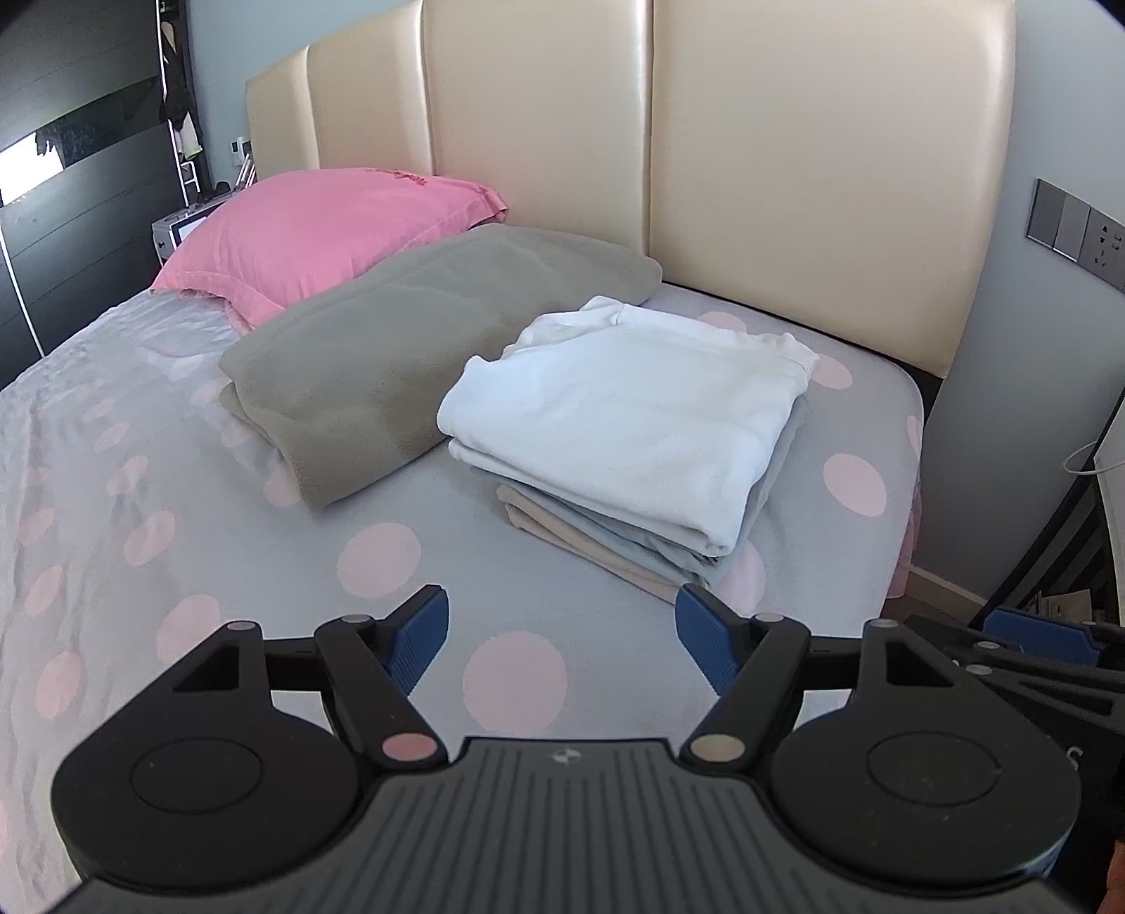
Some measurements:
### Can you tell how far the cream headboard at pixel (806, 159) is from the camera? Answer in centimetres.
52.0 centimetres

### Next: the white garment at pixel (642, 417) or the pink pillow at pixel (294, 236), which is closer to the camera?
The white garment

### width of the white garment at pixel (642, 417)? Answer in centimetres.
20.9 centimetres

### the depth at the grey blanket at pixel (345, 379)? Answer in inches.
18.9 inches

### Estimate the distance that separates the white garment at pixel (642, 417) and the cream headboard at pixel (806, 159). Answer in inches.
18.2 inches

